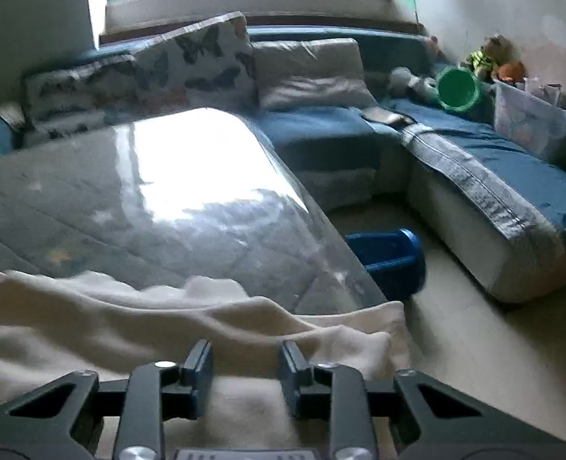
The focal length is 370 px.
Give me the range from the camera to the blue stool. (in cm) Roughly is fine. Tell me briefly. 113 centimeters from the camera.
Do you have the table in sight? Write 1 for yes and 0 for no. 1
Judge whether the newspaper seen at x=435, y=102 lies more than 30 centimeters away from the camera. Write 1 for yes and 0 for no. I'd need a view that shows the newspaper, and this one doesn't.
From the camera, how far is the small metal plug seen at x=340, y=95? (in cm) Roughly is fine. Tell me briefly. I don't see a small metal plug.
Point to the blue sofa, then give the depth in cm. x=493, y=184, 101 centimeters
